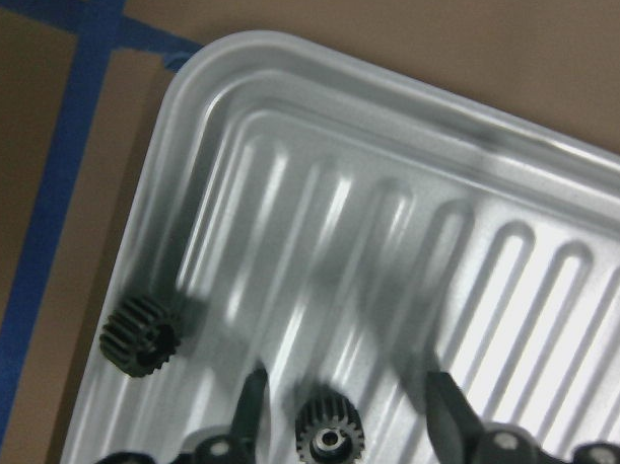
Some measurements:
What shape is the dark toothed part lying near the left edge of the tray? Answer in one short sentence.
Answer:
It is a short cylinder with teeth around its outside and a hole through the middle.
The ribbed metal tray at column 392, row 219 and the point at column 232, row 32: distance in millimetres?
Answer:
73 millimeters
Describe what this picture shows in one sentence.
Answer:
A dark gripper reaches in from the bottom over a ribbed silver metal tray holding two small dark gears, with blue tape on the brown surface beside it.
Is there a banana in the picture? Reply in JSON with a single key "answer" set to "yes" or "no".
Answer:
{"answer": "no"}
